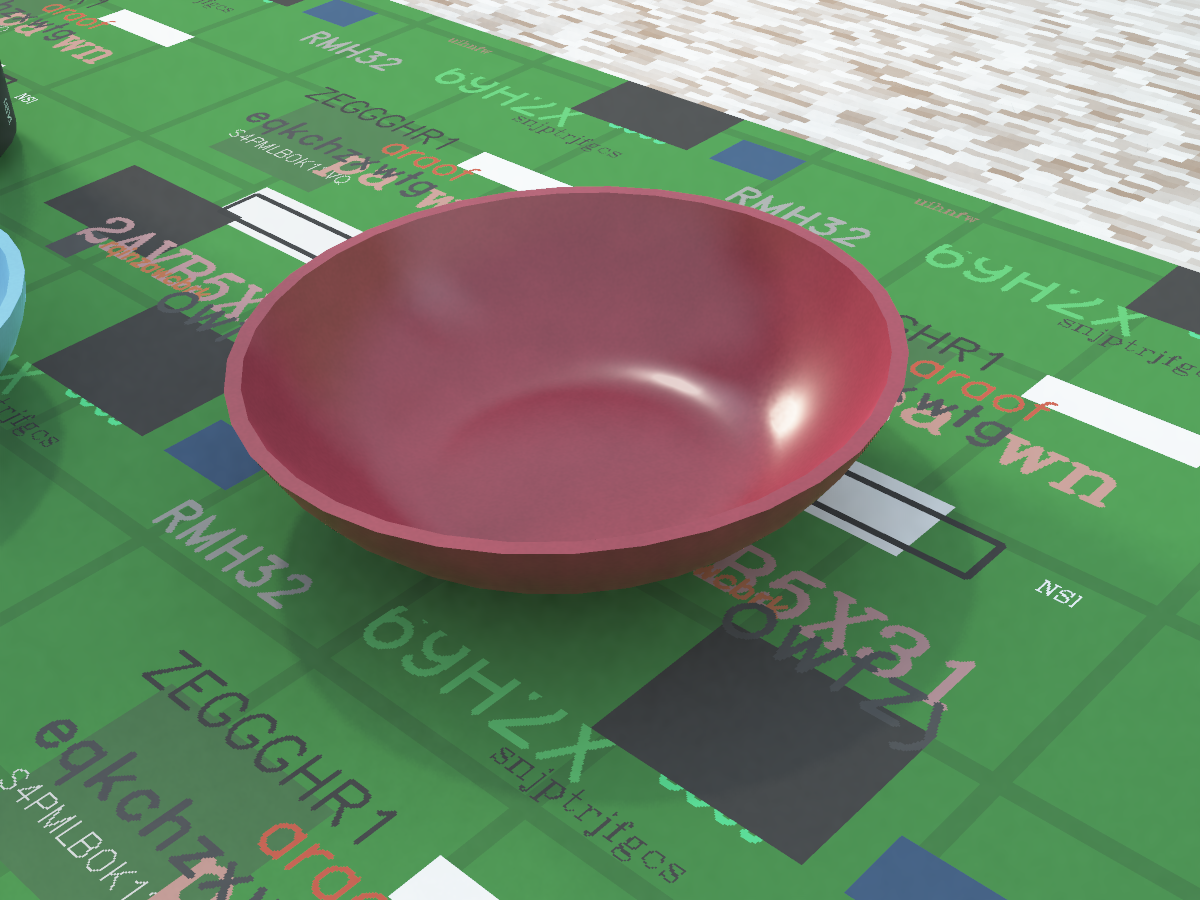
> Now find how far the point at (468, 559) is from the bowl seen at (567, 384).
roughly 0.092 m
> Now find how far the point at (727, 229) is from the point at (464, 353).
roughly 0.060 m
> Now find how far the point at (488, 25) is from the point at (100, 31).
roughly 1.906 m
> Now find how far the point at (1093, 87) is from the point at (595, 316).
roughly 1.921 m
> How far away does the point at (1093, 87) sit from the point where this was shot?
About 2.121 m from the camera.
